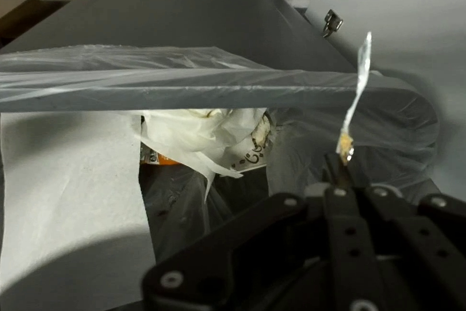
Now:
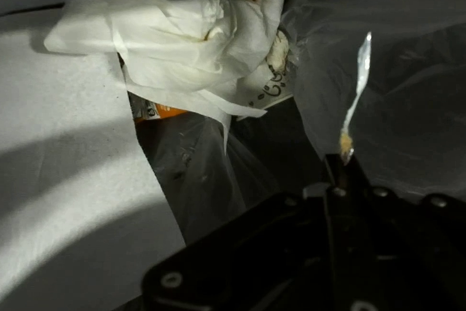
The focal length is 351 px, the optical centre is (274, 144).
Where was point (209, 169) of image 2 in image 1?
[189, 212]
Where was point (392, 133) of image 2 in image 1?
hidden
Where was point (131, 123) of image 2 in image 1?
[137, 165]
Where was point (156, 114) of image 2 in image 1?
[156, 161]
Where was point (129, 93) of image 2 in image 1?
[141, 143]
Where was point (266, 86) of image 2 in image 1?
[247, 154]
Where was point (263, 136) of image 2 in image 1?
[238, 192]
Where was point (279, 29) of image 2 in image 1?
[265, 114]
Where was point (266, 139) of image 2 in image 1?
[241, 195]
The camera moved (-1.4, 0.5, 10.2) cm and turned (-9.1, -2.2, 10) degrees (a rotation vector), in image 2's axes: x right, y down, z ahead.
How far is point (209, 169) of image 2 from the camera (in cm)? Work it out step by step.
Same point in image 1: (189, 212)
Lens distortion: small
With the camera's turn undone = (189, 212) rotated by (9.1, 2.2, -10) degrees = (213, 167)
Parallax in x = 213 − 209 = 4 px, too small to triangulate
Depth ≈ 40.1 cm
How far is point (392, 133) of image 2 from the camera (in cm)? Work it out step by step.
Same point in image 1: hidden, so can't triangulate
Depth ≈ 24.2 cm
